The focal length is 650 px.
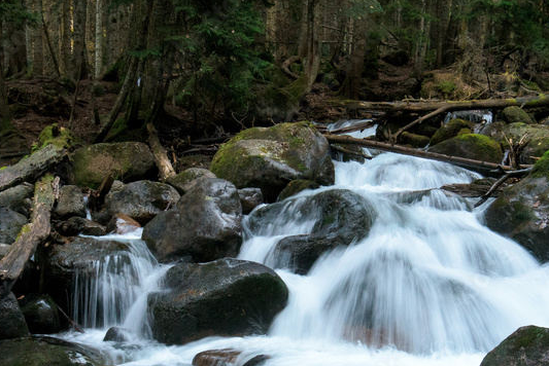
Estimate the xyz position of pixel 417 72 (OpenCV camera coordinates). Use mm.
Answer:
(4066, -3118, 18966)

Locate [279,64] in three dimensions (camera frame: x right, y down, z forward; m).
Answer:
(0.14, -3.42, 19.27)

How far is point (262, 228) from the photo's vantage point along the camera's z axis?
357 inches

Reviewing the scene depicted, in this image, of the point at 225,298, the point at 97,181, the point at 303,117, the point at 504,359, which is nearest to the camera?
the point at 504,359

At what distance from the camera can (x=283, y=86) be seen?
1608 centimetres

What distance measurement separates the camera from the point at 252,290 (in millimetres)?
6851

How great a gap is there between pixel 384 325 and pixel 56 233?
424 centimetres

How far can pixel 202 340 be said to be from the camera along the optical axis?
672cm

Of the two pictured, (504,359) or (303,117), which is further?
(303,117)

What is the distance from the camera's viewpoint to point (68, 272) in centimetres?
768

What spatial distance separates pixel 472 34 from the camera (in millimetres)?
17824

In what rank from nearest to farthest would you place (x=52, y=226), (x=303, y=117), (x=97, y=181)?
(x=52, y=226) < (x=97, y=181) < (x=303, y=117)

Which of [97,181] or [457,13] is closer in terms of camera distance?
[97,181]

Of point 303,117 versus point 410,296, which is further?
point 303,117

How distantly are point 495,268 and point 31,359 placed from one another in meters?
5.29

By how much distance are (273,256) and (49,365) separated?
10.7ft

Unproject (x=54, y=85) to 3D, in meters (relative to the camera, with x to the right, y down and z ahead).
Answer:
(-5.58, -2.44, 16.61)

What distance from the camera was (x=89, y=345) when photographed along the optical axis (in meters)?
6.64

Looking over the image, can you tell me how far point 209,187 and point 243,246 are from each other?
0.97 m

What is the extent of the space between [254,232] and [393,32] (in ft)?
39.4

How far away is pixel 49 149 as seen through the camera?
10.8 metres

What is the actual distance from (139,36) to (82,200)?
147 inches

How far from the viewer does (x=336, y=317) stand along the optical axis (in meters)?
6.98
